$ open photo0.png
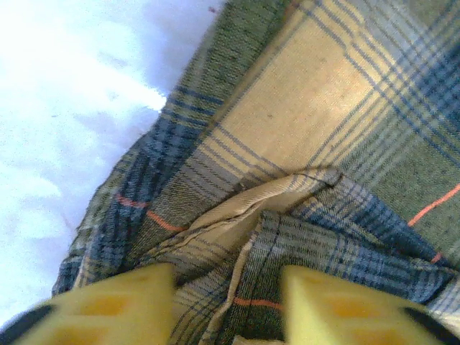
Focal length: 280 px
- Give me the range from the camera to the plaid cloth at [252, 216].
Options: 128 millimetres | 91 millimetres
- 91 millimetres
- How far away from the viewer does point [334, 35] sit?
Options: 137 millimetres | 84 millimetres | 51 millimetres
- 84 millimetres
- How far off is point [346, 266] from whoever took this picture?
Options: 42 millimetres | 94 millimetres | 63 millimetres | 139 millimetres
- 94 millimetres
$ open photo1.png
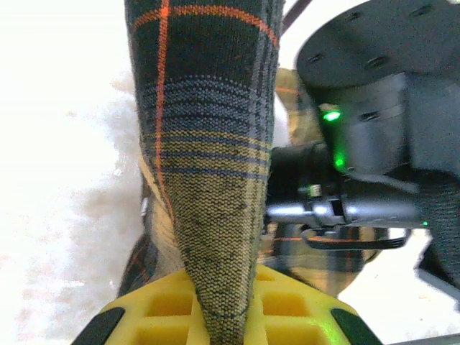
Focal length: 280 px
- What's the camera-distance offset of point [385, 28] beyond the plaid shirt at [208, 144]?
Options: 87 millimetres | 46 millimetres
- 46 millimetres
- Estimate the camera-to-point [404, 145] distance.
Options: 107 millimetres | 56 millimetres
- 107 millimetres
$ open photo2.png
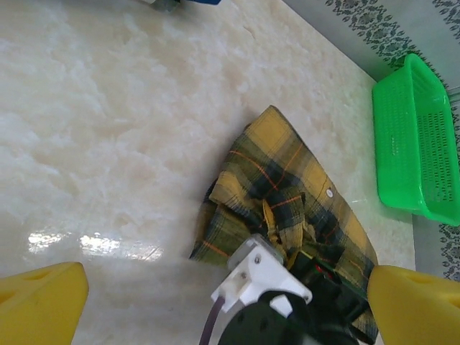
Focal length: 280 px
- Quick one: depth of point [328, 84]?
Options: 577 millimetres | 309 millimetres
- 577 millimetres
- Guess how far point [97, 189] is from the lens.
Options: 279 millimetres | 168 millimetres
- 279 millimetres
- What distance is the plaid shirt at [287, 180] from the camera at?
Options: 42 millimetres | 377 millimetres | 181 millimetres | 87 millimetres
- 377 millimetres
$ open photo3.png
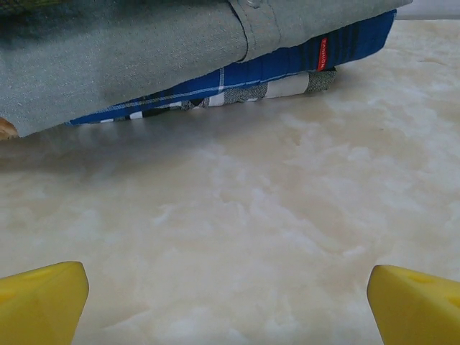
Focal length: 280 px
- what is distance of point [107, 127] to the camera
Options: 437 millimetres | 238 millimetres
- 238 millimetres
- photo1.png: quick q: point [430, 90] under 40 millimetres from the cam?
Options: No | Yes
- No
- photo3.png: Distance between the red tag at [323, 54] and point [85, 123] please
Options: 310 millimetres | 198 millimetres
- 198 millimetres
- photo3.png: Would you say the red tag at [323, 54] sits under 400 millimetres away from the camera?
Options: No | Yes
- Yes
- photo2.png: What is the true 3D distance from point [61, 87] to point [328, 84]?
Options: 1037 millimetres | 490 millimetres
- 490 millimetres
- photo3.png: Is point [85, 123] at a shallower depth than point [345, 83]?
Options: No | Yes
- Yes
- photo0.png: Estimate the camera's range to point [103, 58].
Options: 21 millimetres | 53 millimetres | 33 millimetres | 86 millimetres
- 86 millimetres
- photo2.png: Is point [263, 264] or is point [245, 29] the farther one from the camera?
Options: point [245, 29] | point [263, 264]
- point [245, 29]
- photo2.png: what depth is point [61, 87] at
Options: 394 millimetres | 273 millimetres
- 273 millimetres
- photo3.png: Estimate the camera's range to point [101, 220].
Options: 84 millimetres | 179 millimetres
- 179 millimetres
